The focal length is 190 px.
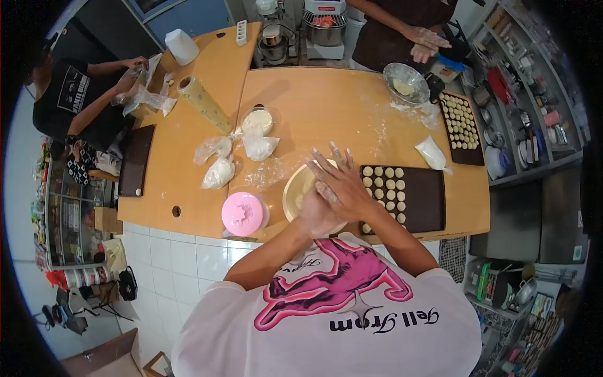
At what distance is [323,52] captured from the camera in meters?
1.382

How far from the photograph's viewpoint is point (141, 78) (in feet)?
1.755

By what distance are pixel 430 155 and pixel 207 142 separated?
0.858 metres

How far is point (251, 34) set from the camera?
78.0 cm

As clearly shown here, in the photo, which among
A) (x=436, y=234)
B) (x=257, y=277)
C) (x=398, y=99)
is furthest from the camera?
(x=398, y=99)

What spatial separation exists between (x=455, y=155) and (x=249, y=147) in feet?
2.723

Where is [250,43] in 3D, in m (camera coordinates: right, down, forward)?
(-0.267, -0.767, 0.771)

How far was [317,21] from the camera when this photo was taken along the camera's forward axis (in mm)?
1045

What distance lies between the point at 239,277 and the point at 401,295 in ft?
0.986

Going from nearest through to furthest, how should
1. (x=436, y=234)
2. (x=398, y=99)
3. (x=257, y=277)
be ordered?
1. (x=257, y=277)
2. (x=436, y=234)
3. (x=398, y=99)

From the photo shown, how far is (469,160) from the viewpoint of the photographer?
24.09 inches

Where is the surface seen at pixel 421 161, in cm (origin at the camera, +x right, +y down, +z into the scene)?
(45.4, -10.6, 62.4)

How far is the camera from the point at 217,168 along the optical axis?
61.5 cm

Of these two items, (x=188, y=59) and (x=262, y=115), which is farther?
(x=188, y=59)

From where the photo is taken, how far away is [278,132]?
0.689m

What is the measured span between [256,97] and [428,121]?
73.2 cm

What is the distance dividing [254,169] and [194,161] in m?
0.245

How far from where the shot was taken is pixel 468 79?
3.823 feet

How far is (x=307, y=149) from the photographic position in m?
0.668

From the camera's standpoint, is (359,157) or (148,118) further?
(148,118)

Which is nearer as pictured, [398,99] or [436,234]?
[436,234]

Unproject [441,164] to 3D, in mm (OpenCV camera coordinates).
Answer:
(544, -97, 601)

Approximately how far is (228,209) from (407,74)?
0.896 metres
